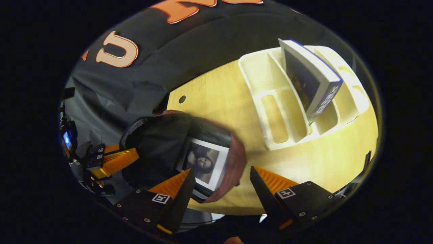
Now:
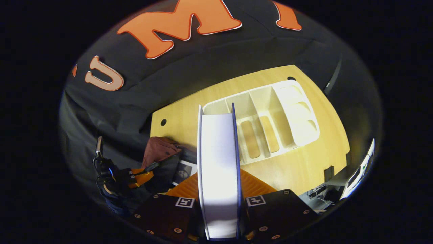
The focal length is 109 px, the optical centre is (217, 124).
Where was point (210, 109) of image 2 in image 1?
[247, 65]
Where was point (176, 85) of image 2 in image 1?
[198, 55]
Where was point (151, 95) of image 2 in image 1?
[169, 67]
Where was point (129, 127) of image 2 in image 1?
[141, 107]
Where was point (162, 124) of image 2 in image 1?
[180, 101]
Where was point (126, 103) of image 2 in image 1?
[140, 79]
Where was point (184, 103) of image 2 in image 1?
[208, 78]
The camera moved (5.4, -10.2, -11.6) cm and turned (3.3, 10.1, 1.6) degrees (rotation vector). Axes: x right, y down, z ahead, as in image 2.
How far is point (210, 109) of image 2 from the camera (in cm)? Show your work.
Same point in image 1: (247, 65)
Lens distortion: too large to triangulate
Depth by eye ≈ 36.9 cm
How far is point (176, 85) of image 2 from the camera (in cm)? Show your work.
Same point in image 1: (198, 55)
Lens distortion: too large to triangulate
Depth by eye ≈ 51.6 cm
